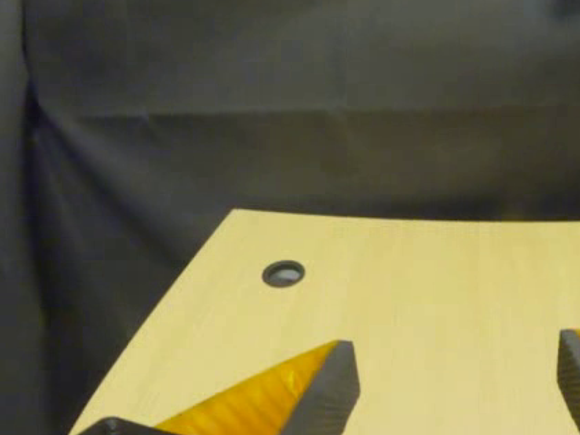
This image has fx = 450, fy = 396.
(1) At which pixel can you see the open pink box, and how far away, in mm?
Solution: open pink box not visible
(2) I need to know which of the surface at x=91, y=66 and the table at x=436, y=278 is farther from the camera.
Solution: the surface at x=91, y=66
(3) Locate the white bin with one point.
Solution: no white bin in this image
